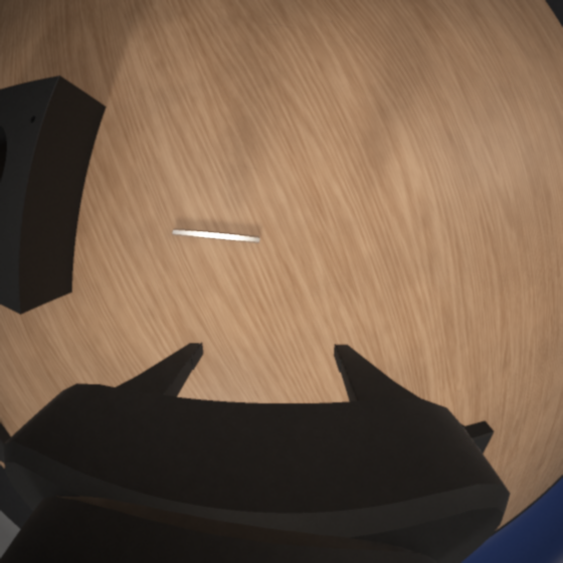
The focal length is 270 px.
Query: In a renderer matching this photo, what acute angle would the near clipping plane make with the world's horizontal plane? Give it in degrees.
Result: 12
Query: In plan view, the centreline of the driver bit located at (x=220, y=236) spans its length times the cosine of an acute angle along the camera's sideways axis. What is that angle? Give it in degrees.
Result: 7
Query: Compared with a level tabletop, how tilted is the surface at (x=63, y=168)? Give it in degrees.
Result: 90
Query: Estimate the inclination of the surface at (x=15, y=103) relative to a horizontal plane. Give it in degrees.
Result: 0
